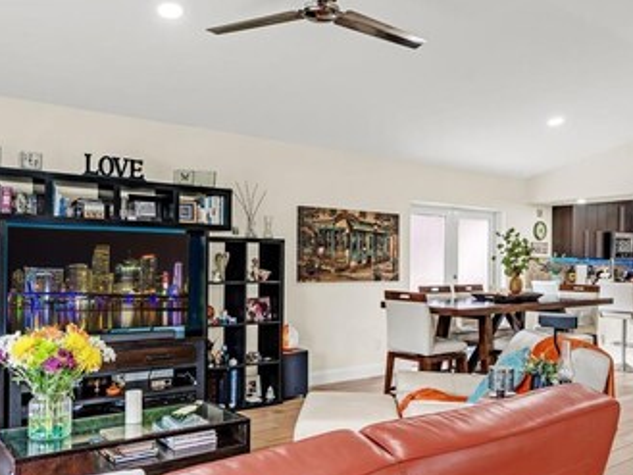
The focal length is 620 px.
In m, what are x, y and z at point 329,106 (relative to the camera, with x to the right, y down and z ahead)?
(0.12, -1.09, 5.28)

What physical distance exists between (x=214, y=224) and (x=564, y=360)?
2.83 m

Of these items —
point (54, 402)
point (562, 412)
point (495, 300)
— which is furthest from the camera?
point (495, 300)

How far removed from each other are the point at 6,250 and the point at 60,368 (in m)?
1.64

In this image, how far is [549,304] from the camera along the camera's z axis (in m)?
5.14

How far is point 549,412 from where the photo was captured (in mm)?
1747

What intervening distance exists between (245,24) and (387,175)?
13.0ft

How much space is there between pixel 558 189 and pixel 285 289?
13.6 ft

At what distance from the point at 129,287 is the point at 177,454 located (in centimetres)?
203

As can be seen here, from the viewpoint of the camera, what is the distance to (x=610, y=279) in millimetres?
7506

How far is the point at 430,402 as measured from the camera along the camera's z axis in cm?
299

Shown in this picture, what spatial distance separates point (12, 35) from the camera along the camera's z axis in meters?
3.76

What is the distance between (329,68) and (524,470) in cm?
355

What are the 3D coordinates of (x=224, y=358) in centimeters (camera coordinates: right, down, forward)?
(-76, 101, 514)

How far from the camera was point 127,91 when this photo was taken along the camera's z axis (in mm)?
4610

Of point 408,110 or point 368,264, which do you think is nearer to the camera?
point 408,110

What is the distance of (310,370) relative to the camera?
6.05 m

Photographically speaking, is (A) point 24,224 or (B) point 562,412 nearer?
(B) point 562,412

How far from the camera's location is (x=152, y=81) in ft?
14.8

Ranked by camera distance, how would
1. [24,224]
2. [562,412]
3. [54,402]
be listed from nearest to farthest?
[562,412] → [54,402] → [24,224]

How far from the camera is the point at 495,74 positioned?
4.93 metres

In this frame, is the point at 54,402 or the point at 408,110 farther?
the point at 408,110

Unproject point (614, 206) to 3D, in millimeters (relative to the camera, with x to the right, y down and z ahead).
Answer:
(3810, -388, 7893)
